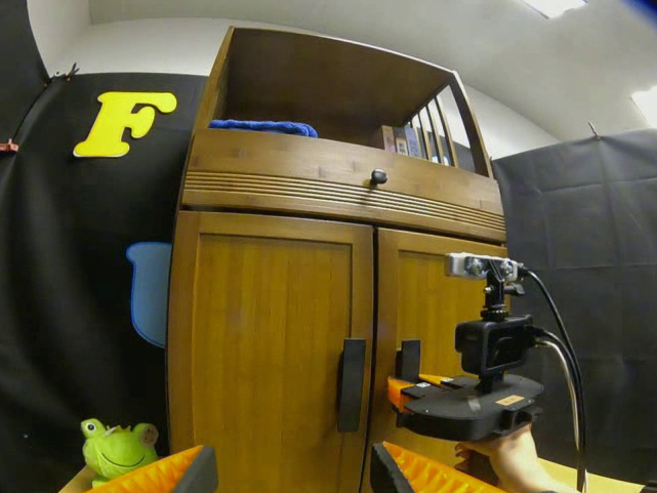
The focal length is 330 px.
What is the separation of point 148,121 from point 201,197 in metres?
0.539

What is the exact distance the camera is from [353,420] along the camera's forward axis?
32.4cm

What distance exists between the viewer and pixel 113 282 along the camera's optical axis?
57.8cm

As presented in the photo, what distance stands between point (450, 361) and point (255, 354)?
255mm

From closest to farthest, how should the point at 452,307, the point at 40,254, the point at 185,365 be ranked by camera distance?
the point at 185,365
the point at 452,307
the point at 40,254

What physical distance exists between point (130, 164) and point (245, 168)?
17.84 inches

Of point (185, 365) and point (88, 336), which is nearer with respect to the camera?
point (185, 365)

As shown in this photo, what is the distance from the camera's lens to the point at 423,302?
0.399 meters

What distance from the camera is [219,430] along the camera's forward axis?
29.0 cm

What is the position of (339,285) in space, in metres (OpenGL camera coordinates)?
(0.013, -0.050, -0.371)

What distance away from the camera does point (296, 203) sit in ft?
1.218

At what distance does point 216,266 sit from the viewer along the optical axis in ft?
1.096

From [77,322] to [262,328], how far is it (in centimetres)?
53.4

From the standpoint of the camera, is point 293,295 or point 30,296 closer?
point 293,295

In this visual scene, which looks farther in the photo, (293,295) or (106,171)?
(106,171)

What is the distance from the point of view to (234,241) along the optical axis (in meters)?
0.346

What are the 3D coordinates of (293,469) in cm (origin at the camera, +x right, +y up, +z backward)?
(-3.4, -29.9, -30.3)

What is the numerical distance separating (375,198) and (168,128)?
564 mm

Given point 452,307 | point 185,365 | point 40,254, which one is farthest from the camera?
point 40,254

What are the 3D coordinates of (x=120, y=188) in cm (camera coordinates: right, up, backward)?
(-45.4, 16.7, -61.7)

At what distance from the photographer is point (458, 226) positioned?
424 mm

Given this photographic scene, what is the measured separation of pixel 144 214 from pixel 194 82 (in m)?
0.436

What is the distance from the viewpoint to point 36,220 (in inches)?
22.86
